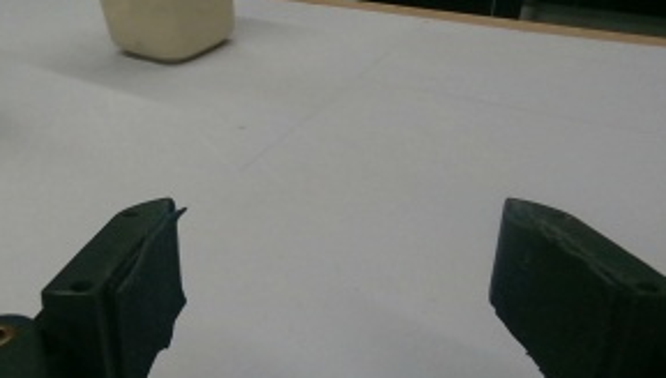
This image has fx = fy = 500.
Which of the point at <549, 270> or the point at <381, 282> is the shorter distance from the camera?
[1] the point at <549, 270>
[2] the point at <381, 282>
1
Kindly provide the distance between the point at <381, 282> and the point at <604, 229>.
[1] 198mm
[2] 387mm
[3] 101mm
3
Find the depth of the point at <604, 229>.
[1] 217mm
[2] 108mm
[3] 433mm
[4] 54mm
1
